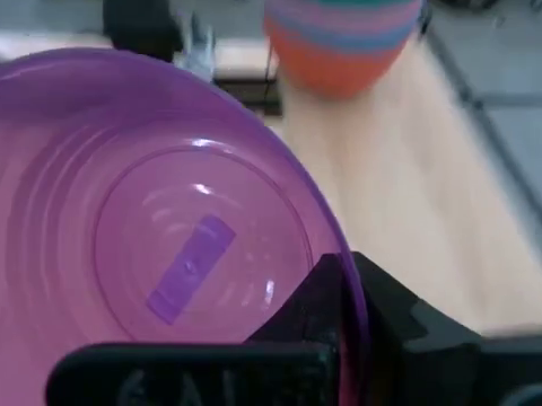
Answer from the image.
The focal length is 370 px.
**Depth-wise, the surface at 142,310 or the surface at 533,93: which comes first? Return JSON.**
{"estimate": "surface at 142,310"}

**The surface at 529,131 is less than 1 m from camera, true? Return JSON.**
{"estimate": false}

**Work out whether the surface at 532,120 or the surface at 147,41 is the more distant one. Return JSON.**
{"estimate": "surface at 532,120"}

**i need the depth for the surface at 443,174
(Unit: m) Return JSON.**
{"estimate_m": 0.334}

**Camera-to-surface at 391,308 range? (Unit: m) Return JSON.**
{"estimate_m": 0.068}

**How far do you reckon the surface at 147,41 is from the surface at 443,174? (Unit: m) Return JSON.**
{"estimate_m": 0.371}

